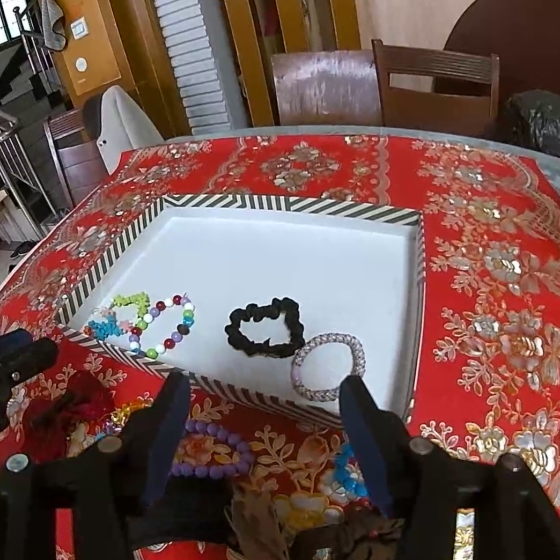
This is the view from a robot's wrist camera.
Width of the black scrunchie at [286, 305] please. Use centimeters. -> 6.4 cm
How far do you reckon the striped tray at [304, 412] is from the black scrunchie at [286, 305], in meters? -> 0.103 m
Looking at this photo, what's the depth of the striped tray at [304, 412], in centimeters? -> 19.8 cm
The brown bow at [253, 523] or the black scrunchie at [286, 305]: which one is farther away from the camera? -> the black scrunchie
